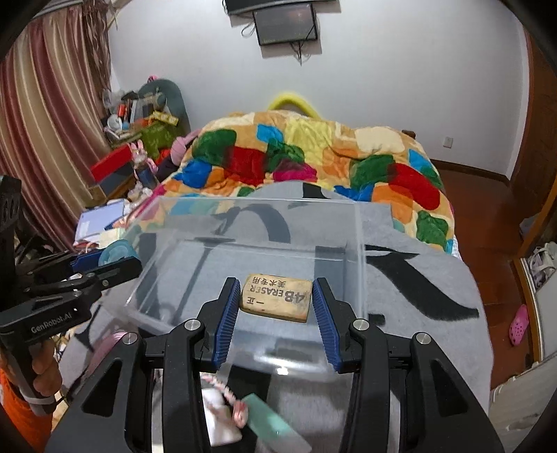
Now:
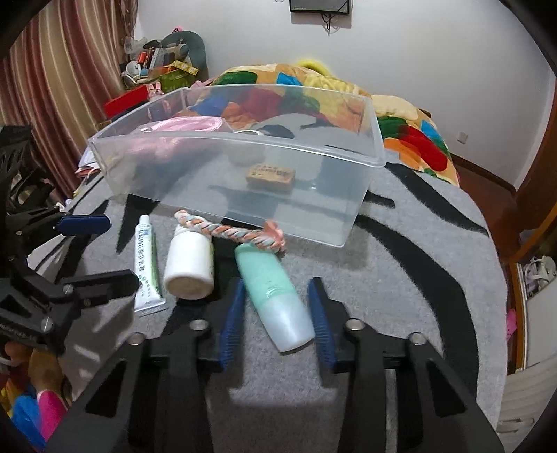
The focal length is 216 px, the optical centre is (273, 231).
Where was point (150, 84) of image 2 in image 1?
[133, 143]
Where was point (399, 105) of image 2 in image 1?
[384, 138]
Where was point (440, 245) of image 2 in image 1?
hidden
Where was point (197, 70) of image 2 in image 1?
[177, 119]
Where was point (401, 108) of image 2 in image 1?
[386, 141]
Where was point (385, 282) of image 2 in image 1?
hidden
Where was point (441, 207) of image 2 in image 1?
[432, 301]
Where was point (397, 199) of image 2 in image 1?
[388, 311]
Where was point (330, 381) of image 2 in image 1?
out of view
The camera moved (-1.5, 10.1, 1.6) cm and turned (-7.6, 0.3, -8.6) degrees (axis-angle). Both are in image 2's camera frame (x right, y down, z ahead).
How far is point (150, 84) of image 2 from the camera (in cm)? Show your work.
In image 1: (133, 143)
Lens distortion: too large to triangulate
Depth by eye ≈ 85.2 cm
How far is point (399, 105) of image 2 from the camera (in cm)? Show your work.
In image 1: (384, 138)
Lens distortion: too large to triangulate
Depth by eye ≈ 55.7 cm
